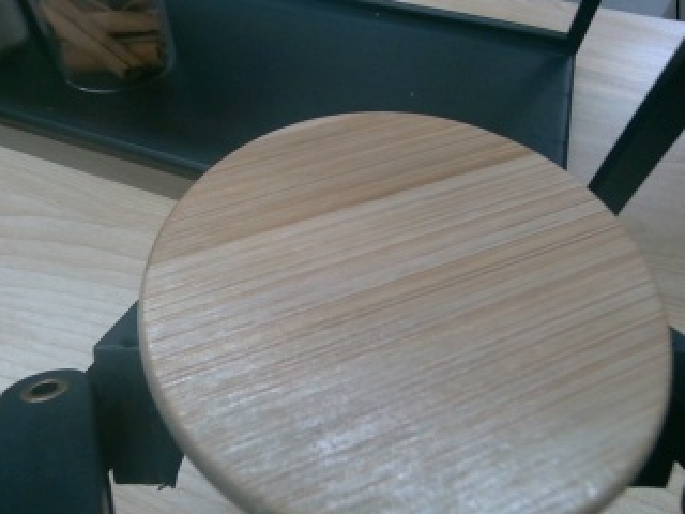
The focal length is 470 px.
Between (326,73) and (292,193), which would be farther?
(326,73)

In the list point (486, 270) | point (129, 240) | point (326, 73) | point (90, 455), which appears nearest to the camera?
point (90, 455)

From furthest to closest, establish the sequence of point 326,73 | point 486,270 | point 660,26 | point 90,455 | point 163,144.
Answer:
point 660,26 → point 326,73 → point 163,144 → point 486,270 → point 90,455

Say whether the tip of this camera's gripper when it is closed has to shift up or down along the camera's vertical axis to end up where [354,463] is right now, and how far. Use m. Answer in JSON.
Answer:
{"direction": "down", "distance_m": 0.018}

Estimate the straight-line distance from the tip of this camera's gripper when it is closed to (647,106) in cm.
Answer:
8.8

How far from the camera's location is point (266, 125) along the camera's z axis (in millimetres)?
232

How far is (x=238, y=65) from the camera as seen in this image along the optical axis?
0.873ft

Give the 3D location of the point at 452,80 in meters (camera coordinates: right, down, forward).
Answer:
(0.063, -0.101, 0.267)

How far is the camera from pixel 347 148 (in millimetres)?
91

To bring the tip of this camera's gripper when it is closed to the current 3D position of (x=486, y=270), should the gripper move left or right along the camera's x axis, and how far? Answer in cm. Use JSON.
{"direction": "right", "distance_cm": 1.8}

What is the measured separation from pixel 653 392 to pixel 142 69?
0.257 meters

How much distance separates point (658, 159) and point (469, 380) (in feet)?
0.347

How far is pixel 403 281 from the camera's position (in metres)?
0.073

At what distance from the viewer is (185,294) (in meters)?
0.069

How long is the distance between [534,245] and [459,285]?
0.017 m

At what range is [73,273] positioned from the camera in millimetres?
183

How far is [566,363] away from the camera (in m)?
0.067

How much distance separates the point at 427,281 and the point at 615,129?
0.246m

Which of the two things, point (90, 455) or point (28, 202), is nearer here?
point (90, 455)

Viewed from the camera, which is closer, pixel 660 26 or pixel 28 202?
pixel 28 202

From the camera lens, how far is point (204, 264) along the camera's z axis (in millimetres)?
73

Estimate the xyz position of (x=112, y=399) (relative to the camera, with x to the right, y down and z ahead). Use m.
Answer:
(-0.037, 0.023, 0.074)

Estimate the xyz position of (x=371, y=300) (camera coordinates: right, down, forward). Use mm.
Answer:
(4, 7, 70)

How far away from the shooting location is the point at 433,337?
0.221ft

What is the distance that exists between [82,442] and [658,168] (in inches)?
10.94

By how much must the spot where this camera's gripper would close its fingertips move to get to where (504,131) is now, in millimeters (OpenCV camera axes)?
(77, -70, 126)

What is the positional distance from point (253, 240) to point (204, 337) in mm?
18
